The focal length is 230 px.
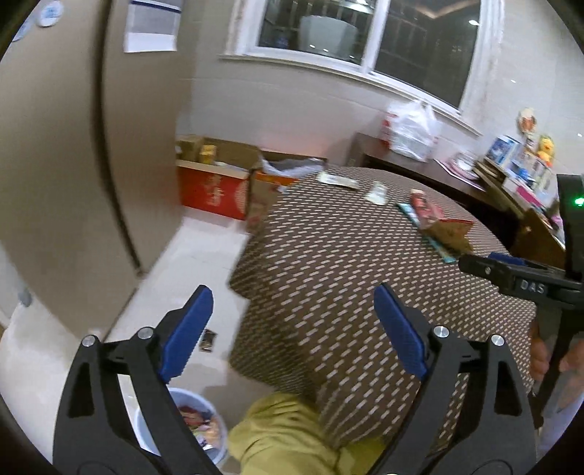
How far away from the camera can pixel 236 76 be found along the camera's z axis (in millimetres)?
1038

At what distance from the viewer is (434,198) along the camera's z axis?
472 millimetres

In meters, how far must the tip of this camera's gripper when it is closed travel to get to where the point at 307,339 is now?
0.072

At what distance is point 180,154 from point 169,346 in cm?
133.0

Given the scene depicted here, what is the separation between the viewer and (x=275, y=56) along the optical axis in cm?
101.5

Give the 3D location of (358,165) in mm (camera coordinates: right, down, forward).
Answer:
(266, -249, 878)

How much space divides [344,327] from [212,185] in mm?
1193

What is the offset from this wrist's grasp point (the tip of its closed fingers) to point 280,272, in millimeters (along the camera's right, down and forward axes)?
(-13, 11, 93)

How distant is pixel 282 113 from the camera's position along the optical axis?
1.151m

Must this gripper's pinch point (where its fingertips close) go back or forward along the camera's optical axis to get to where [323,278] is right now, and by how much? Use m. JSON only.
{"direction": "forward", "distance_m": 0.096}

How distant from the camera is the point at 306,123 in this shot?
116.9 centimetres

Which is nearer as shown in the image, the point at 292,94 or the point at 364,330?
the point at 364,330

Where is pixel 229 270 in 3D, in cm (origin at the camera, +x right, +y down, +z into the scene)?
(-30.8, 21.2, 105.2)

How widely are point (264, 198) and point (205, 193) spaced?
1.275 ft

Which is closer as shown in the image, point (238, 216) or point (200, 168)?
point (200, 168)

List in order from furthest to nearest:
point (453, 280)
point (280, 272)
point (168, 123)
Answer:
point (168, 123) > point (453, 280) > point (280, 272)

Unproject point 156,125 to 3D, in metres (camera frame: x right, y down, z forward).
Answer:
(-0.554, -0.410, 0.724)

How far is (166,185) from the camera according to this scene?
3.121 feet

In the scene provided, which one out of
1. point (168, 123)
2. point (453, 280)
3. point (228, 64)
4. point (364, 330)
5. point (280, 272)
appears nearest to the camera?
point (364, 330)

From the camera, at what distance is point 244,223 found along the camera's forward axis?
1.339m

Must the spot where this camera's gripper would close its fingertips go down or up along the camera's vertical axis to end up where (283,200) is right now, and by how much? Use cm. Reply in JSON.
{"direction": "up", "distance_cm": 7.3}

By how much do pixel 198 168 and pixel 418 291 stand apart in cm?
117.5

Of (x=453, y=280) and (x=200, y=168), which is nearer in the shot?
(x=453, y=280)

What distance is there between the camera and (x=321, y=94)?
1060 mm

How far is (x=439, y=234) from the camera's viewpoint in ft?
0.965

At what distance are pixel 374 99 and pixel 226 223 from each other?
110.3 centimetres

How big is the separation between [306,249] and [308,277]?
0.132 ft
